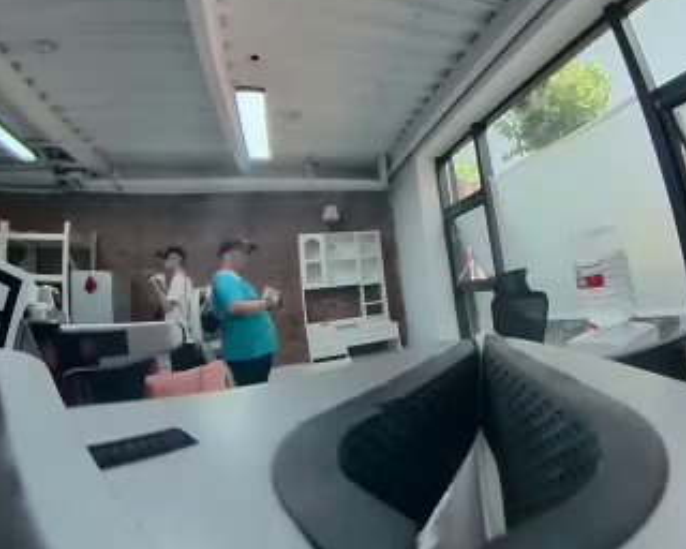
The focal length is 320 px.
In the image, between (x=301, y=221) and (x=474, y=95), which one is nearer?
(x=474, y=95)

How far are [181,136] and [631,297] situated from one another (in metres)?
4.57

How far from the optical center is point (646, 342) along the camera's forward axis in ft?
3.40

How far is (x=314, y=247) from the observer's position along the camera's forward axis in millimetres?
4711

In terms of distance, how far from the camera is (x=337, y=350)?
4.35 metres

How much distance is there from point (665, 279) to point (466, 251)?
2.44 meters

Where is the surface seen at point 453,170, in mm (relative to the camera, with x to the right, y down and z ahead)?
(1308, -1254, 3709)

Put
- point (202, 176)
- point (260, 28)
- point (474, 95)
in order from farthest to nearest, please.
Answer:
point (202, 176)
point (474, 95)
point (260, 28)

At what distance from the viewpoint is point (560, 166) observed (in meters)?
1.92

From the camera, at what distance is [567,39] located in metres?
1.44

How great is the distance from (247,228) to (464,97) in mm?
3429

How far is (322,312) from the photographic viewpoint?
187.68 inches

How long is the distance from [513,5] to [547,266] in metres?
2.06

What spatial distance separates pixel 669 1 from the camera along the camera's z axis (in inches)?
27.81

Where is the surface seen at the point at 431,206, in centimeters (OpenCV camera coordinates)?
(107.8, -82.1, 393.5)

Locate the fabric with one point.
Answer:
(455, 528)

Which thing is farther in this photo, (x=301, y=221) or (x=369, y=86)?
(x=301, y=221)

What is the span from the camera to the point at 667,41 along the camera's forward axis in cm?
82.6
